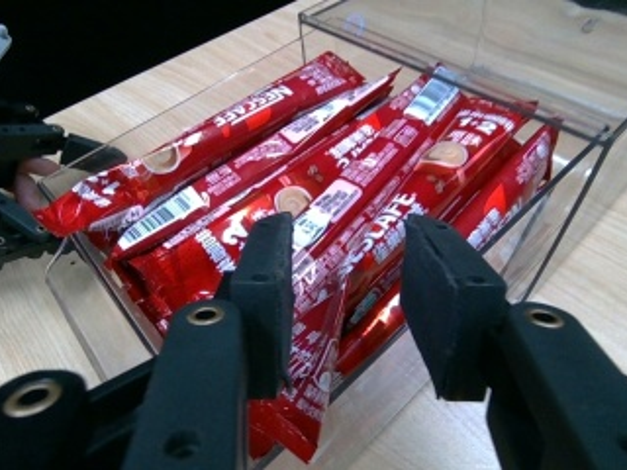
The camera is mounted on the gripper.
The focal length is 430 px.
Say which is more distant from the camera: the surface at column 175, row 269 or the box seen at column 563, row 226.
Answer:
The box seen at column 563, row 226
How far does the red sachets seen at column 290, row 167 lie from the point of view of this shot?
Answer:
15 cm
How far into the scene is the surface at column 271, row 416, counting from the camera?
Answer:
9 cm
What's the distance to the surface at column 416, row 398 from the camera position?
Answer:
20 cm
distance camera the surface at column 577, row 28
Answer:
30 cm
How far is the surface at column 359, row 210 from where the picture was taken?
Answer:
14 cm
